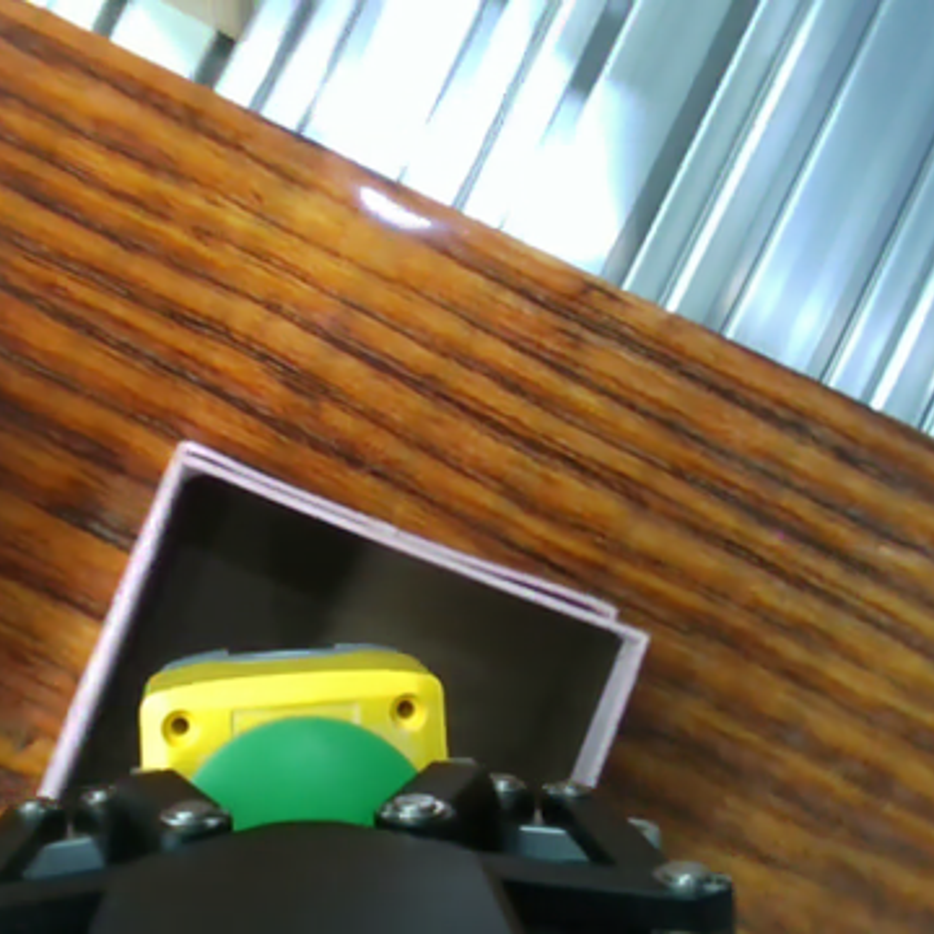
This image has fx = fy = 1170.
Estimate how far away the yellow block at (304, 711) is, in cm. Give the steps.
True size ≈ 4.6 cm
Opposite edges: (142, 717), (443, 707)
Size in pixels = sqrt((443 - 142)^2 + (717 - 707)^2) = 301 px
Distance from the camera = focal length * true size / size in pixels = 1170 * 4.6 / 301 = 17.9 cm
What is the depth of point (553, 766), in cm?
36.9
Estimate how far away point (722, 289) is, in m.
0.410
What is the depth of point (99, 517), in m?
0.402
